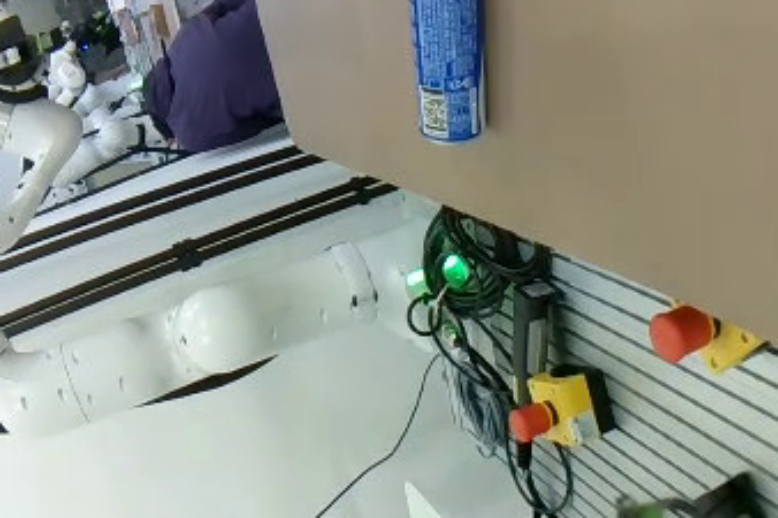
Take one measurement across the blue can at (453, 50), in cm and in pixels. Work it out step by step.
Real size: about 4.9 cm
Opposite edges: (416, 53), (483, 49)
Apparent size = sqrt((483 - 416)^2 + (53 - 49)^2) = 67 px
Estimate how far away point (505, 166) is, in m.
0.643
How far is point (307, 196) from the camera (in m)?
1.807
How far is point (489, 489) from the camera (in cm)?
131.7
